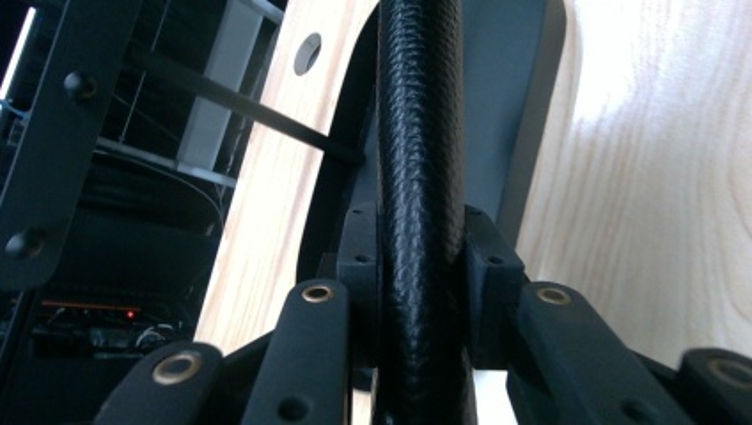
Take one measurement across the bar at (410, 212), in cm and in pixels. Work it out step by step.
Real size ≈ 1.9 cm
Edge pixels: (382, 212), (463, 212)
Size in the image = 463 - 382 = 81 px
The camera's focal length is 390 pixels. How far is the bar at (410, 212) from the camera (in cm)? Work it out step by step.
Depth = focal length · real size / size in the image = 390 · 1.9 / 81 = 9.1 cm
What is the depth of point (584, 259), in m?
0.184
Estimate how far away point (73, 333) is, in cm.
150.8
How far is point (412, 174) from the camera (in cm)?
9.0
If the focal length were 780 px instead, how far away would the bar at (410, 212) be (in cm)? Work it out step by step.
Depth = focal length · real size / size in the image = 780 · 1.9 / 81 = 18.3 cm
